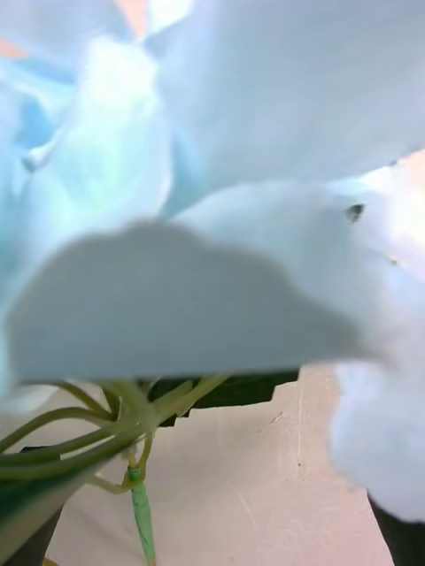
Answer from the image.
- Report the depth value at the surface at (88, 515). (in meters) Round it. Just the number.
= 0.15
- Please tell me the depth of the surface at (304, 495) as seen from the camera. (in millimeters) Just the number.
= 147
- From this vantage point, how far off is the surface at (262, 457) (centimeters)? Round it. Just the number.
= 14
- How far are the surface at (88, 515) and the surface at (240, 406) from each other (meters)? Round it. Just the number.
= 0.08
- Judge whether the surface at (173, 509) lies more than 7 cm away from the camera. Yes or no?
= yes
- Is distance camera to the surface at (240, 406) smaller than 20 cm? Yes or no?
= yes
